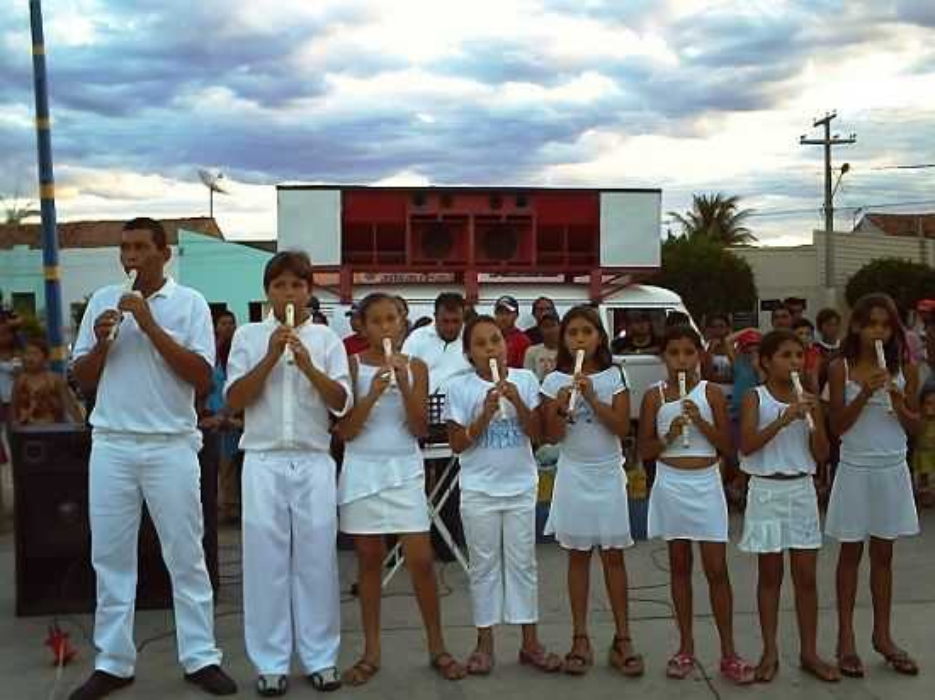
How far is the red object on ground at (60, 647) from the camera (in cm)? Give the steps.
Edges: (52, 624), (66, 665)
Real size: about 20.1 cm
Apparent size = sqrt((66 - 52)^2 + (665 - 624)^2) = 43 px
Focal length: about 1110 px
Depth = focal length * real size / apparent size = 1110 * 20.1 / 43 = 518.9 cm
